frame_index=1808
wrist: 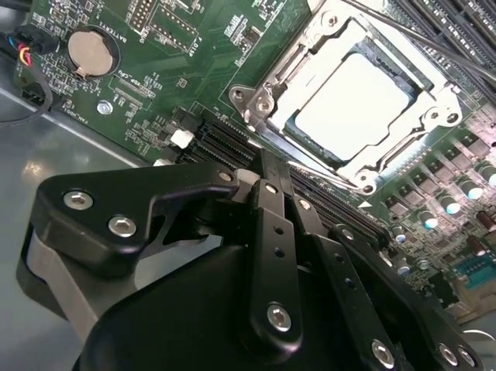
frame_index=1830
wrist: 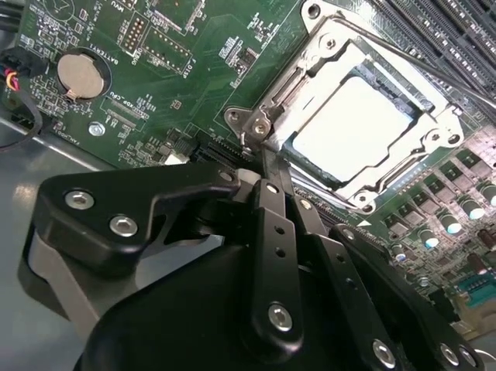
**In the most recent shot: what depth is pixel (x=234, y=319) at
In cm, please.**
6.8 cm

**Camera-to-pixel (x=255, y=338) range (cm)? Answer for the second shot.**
6.0 cm

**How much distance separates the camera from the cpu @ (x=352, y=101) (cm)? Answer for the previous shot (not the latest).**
14.6 cm

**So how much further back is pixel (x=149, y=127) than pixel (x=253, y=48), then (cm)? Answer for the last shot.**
2.3 cm

